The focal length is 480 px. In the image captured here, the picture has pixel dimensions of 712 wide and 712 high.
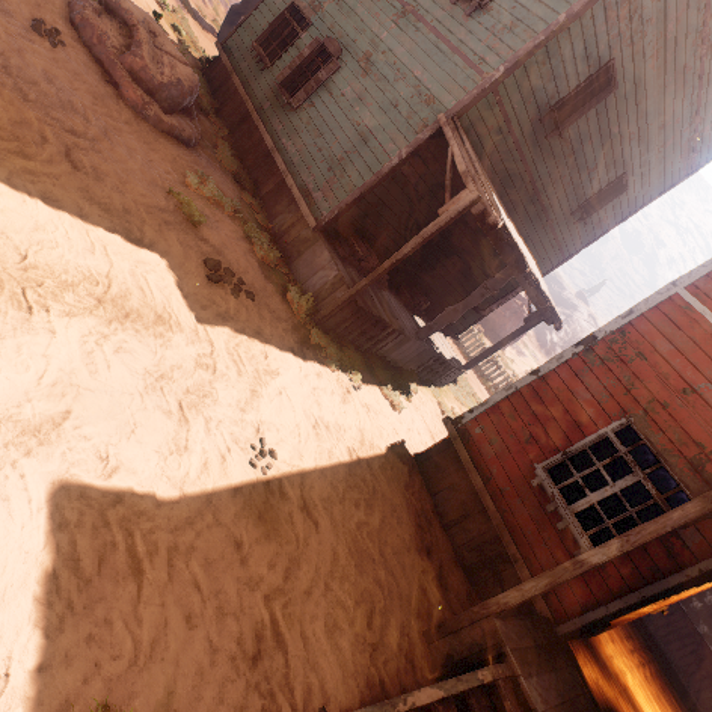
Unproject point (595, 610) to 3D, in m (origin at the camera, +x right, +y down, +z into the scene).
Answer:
(2.97, 3.12, 6.51)

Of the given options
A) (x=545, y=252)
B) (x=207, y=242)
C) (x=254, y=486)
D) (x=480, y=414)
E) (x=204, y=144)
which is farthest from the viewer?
(x=545, y=252)

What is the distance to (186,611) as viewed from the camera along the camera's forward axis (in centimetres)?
350

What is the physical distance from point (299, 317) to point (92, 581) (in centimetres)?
568

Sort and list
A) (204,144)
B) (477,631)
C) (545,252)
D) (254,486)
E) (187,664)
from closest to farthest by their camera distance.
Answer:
(187,664), (254,486), (477,631), (204,144), (545,252)

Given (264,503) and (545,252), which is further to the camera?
(545,252)

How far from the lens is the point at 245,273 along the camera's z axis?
7.67m

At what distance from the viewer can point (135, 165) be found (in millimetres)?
6820

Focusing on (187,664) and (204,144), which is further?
(204,144)

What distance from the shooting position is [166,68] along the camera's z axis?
8413 millimetres

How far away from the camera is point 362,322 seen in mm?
9161

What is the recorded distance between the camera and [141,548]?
11.2 feet

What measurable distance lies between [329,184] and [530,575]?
295 inches

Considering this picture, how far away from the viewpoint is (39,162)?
5.03 meters

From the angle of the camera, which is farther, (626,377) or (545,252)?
(545,252)

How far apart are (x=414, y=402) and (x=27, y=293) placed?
833cm

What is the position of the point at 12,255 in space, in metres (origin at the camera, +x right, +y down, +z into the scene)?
(-2.94, -0.87, 3.95)

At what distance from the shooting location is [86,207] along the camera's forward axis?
5176mm

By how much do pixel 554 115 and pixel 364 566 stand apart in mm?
8779

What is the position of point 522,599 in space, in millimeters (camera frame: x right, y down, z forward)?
(1727, 2506, 5402)

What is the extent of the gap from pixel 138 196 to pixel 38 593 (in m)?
5.11

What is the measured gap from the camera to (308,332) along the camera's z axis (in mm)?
8320

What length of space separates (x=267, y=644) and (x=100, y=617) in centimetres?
143
